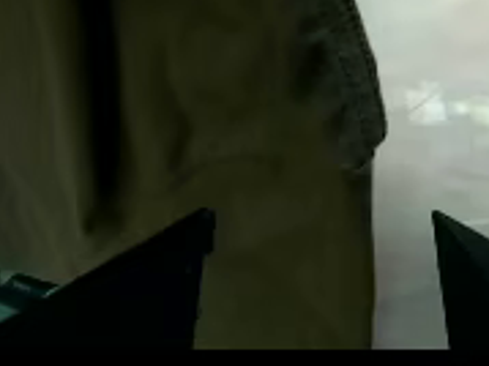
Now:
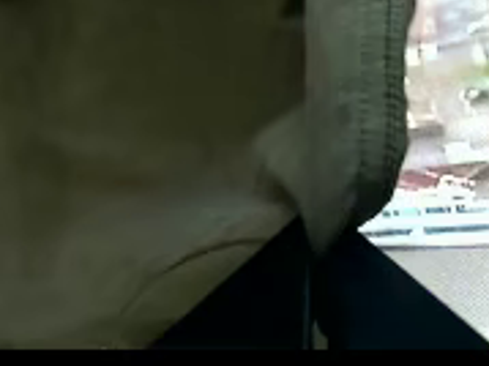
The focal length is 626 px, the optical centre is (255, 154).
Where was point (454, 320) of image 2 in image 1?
on the gripper
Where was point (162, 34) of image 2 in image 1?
out of view
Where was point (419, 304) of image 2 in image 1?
on the gripper
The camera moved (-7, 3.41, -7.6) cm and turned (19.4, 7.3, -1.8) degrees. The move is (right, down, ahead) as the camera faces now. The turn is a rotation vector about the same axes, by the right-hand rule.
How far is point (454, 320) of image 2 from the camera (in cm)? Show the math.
In image 1: it moves with the camera, so can't triangulate
Depth ≈ 10.8 cm
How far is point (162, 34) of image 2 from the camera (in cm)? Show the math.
In image 1: out of view, so can't triangulate
Depth ≈ 27.3 cm
